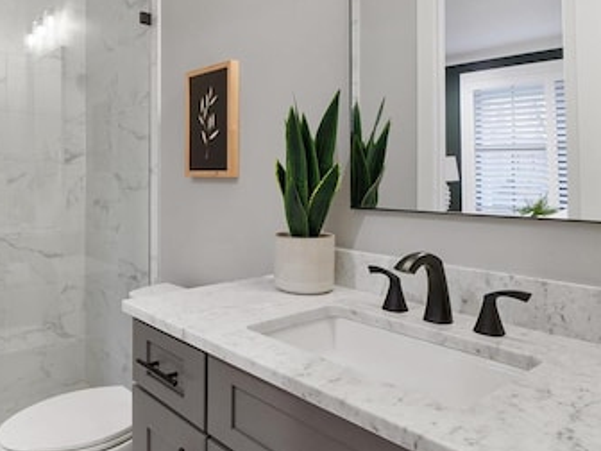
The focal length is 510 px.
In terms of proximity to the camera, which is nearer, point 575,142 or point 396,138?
point 575,142

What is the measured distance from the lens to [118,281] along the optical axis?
2096 mm

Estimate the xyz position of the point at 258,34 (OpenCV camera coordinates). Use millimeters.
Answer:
(-134, -589, 1534)

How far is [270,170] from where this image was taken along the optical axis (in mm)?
1530

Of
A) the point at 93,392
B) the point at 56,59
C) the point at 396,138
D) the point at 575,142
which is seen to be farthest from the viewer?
the point at 56,59

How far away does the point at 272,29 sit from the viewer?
1494 millimetres

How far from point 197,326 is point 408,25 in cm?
84

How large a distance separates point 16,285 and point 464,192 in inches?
69.7

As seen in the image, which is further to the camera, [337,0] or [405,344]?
[337,0]

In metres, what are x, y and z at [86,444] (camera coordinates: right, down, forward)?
(-0.59, 0.60, 1.35)

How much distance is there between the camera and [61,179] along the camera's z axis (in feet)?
6.86

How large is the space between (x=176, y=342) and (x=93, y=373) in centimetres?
143

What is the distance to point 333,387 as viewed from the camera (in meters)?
0.75

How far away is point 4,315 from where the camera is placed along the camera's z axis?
6.41 ft

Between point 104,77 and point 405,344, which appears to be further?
point 104,77

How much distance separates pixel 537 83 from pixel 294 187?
54 centimetres

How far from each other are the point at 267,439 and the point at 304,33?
1.05m

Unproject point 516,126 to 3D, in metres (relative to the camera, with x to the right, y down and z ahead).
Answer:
(0.41, -0.20, 1.08)

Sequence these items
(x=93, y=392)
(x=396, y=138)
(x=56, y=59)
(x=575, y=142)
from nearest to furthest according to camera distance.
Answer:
(x=575, y=142) < (x=396, y=138) < (x=93, y=392) < (x=56, y=59)

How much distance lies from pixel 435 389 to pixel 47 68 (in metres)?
1.91

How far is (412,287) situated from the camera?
1.25 metres

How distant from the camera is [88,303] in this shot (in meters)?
2.21

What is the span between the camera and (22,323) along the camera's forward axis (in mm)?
2010
